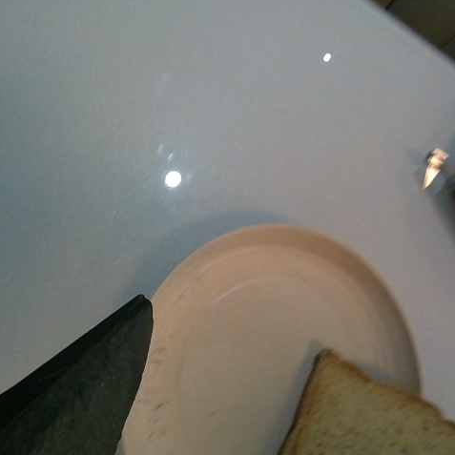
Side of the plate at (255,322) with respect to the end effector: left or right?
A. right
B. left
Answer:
B.
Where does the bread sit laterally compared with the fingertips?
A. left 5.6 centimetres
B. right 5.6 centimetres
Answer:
B.
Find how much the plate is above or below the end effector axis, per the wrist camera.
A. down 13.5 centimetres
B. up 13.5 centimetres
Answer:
A.
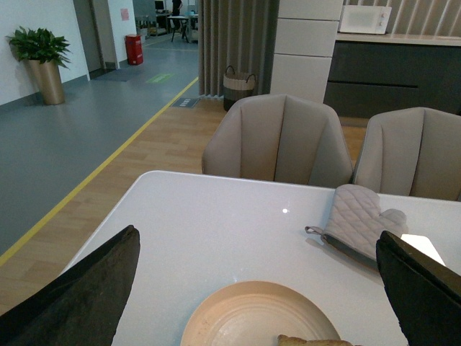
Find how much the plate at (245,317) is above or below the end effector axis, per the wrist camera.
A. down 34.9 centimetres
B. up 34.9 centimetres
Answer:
A.
